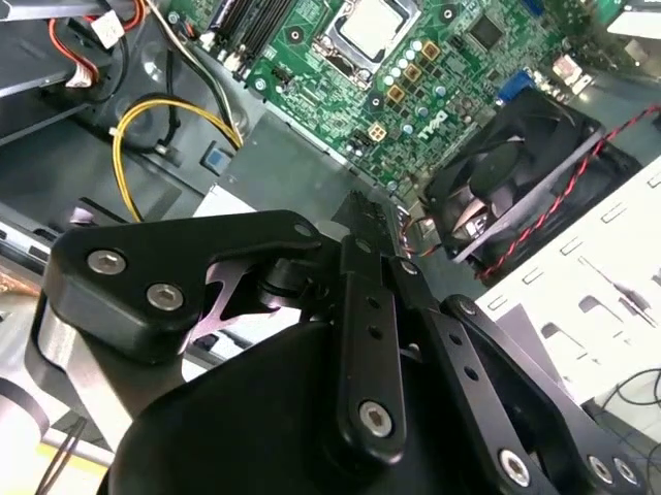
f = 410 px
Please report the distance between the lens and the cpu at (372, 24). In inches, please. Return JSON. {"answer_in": 10.9}
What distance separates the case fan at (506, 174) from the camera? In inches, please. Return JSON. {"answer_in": 8.7}
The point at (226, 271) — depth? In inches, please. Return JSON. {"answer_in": 3.8}
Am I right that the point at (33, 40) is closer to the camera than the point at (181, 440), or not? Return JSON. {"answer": false}
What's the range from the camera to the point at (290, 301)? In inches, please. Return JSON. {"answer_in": 4.4}
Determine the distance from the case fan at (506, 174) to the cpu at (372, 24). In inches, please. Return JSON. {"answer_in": 5.6}
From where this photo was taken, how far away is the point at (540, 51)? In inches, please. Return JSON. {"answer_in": 11.3}
